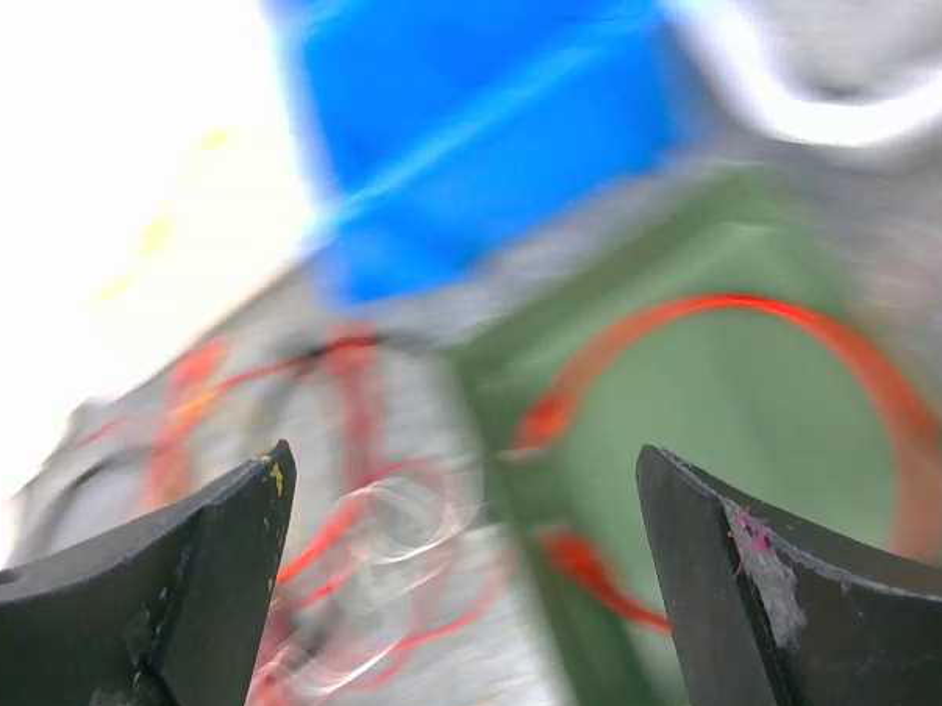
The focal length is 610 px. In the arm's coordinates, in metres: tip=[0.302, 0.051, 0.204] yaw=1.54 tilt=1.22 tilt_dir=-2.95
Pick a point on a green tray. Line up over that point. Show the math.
Green tray: pixel (731, 389)
Spot straight below the gripper: (663, 510)
Gap right in the image: about 0.039 m
Gap up in the image: about 0.056 m
Image right, in the arm's axes = (cos(yaw), sin(yaw)) = (cos(1.54), sin(1.54)) = (0.031, 1.000)
Image up, in the arm's axes = (-sin(yaw), cos(yaw)) = (-1.000, 0.031)
Move = gap right * image right + gap up * image up = 0.039 * (0.031, 1.000) + 0.056 * (-1.000, 0.031) = (-0.055, 0.041) m
New position = tip + move = (0.302, 0.051) + (-0.055, 0.041) = (0.247, 0.092) m
Length of the move = sqrt((-0.055)^2 + 0.041^2) = 0.069 m
Lined up to begin with (within 0.02 m)? 0.069 >= 0.02, so no
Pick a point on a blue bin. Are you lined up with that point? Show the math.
Blue bin: pixel (467, 117)
Spot straight below the gripper: (663, 510)
Gap right in the image: about -0.044 m
Gap up in the image: about 0.173 m
Image right, in the arm's axes = (cos(yaw), sin(yaw)) = (cos(1.54), sin(1.54)) = (0.031, 1.000)
Image up, in the arm's axes = (-sin(yaw), cos(yaw)) = (-1.000, 0.031)
Move = gap right * image right + gap up * image up = -0.044 * (0.031, 1.000) + 0.173 * (-1.000, 0.031) = (-0.174, -0.039) m
New position = tip + move = (0.302, 0.051) + (-0.174, -0.039) = (0.128, 0.012) m
Length of the move = sqrt((-0.174)^2 + (-0.039)^2) = 0.178 m
Lined up (within 0.02 m)? 0.178 >= 0.02, so no
